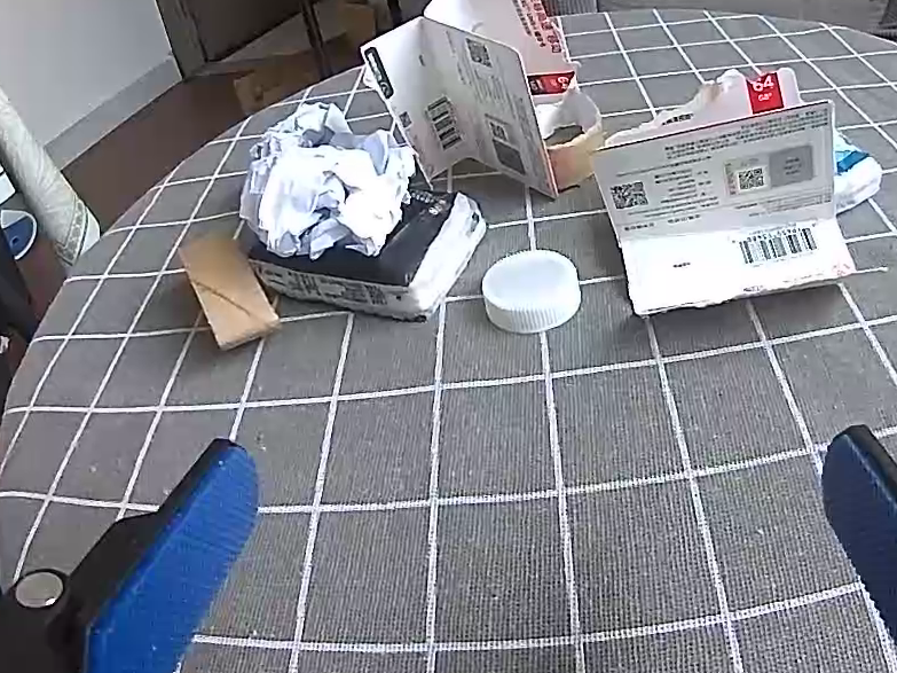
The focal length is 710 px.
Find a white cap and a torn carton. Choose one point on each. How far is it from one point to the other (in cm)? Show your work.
White cap: pixel (532, 294), depth ≈ 21.8 cm
Torn carton: pixel (724, 196), depth ≈ 21.6 cm
Difference in the image plane ≈ 6.8 cm
Depth difference = 21.8 - 21.6 = 0.2 cm
Distance = √(difference in the image plane² + depth difference²) = √(6.8² + 0.2²) = 6.8 cm
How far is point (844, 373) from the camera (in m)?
0.182
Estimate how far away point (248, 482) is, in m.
0.103
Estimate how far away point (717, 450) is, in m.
0.170
